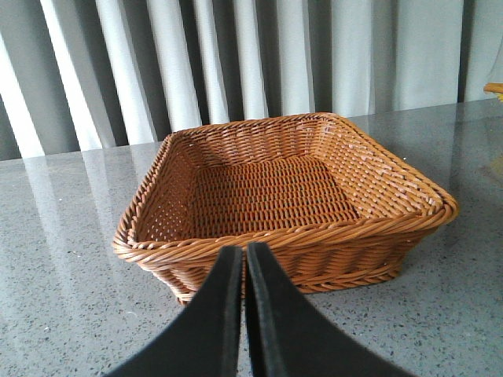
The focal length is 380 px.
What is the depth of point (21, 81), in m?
0.724
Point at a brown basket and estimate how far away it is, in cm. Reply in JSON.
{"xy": [304, 184], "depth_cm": 46.0}
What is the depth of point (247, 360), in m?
0.248
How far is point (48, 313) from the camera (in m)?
0.307
